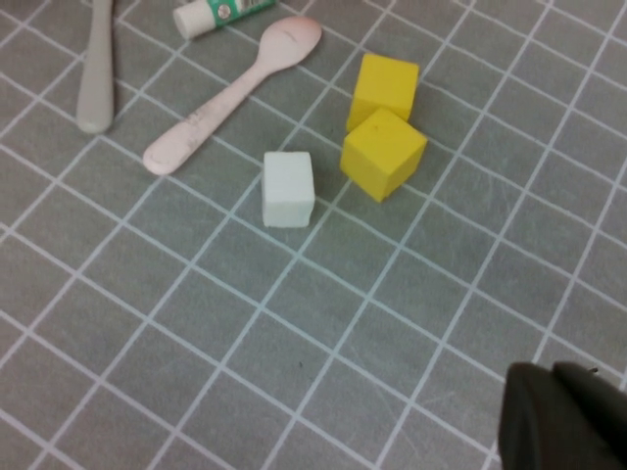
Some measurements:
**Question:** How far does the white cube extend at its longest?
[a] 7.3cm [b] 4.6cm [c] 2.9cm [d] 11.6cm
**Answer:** [b] 4.6cm

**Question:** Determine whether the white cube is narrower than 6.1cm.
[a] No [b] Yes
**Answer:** [b] Yes

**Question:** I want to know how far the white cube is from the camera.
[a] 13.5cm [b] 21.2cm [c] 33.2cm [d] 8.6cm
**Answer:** [c] 33.2cm

